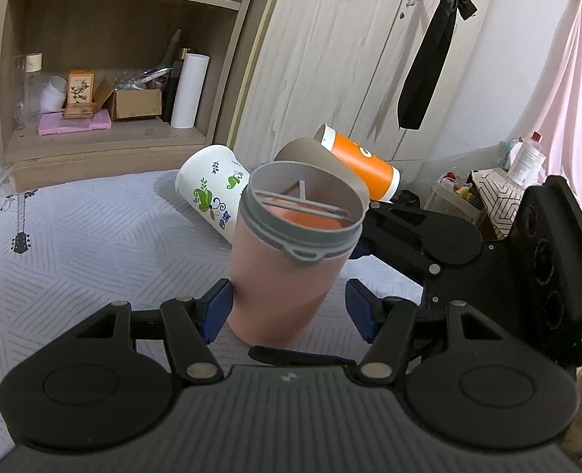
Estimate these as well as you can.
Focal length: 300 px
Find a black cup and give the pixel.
no black cup in view
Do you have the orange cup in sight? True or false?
true
